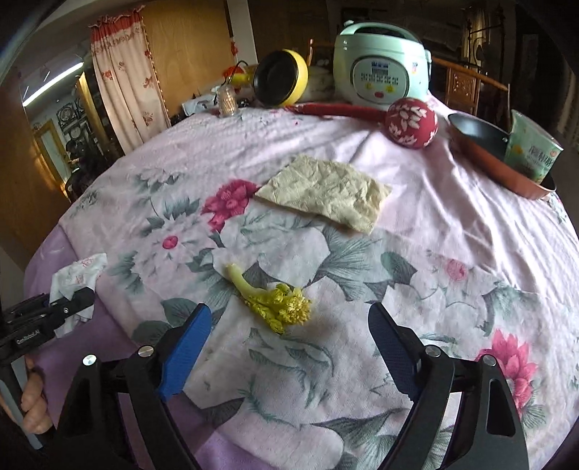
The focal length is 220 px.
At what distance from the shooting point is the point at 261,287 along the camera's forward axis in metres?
0.151

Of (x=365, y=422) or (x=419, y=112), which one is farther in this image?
(x=419, y=112)

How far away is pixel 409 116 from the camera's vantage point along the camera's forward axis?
0.231m

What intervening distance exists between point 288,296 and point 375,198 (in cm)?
12.0

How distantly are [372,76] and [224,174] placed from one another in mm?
326

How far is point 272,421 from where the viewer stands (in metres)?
0.094

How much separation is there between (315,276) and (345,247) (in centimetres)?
3.6

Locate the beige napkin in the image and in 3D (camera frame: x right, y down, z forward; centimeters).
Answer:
[326, 192], at (3.2, -5.0, 19.8)

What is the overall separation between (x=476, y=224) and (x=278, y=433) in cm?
23.7

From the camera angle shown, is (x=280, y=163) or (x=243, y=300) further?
(x=280, y=163)

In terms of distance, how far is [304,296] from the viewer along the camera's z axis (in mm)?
144

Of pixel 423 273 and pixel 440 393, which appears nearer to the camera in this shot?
pixel 440 393

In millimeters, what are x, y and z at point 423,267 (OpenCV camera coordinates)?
(100, 16, 147)

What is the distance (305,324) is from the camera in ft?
0.431

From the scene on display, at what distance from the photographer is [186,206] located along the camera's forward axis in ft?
0.731

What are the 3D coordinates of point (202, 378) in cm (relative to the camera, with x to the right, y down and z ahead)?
(-5.3, 7.9, 10.9)

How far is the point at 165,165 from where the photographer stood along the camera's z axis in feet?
0.989

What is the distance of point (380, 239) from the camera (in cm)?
16.7
